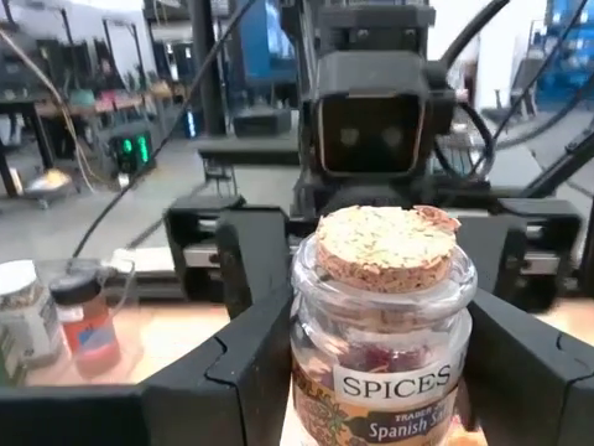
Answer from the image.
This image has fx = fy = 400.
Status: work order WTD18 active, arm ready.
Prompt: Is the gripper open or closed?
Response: Partly open, around an object

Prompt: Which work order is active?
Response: WTD18

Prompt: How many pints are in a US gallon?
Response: 8 pints

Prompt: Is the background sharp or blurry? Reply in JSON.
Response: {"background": "blurry"}

Prompt: What's the depth to the cork-topped spice jar seen at 384,315? Round it. Reply in plain English.
Response: Roughly 7 cm.

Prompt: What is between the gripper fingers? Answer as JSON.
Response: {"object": "glass jar", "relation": "between", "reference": "gripper fingers"}

Prompt: How far are pixel 395,311 and pixel 73,61 from each other? Round it. Reply in plain English.
Response: approx 503 cm

